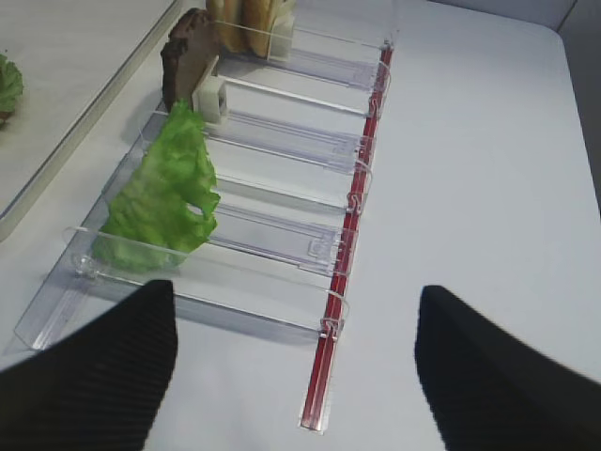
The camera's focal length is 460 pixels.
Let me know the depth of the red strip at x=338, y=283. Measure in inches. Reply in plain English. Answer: The camera is 12.7 inches from the red strip at x=338, y=283.
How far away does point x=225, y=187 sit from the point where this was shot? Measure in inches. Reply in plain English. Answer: Roughly 14.4 inches.
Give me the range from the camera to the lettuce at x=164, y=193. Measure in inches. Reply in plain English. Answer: About 11.0 inches from the camera.
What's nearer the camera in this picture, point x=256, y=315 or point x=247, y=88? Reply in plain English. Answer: Pretty sure it's point x=256, y=315.
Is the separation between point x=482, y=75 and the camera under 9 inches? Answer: No.
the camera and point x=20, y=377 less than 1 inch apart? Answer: No.
